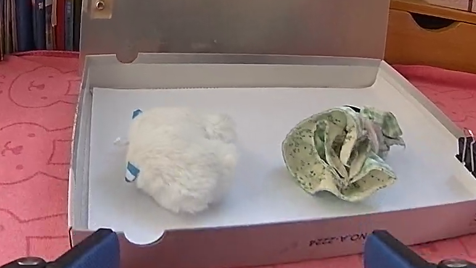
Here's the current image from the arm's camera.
Q1. If the black binder clip were spun around to face directly toward the white fluffy toy, which side of the picture would it be facing, right or left?
A1. left

Q2. Measured horizontally, which is nearer the right border of the photo: the white fluffy toy or the black binder clip?
A2. the black binder clip

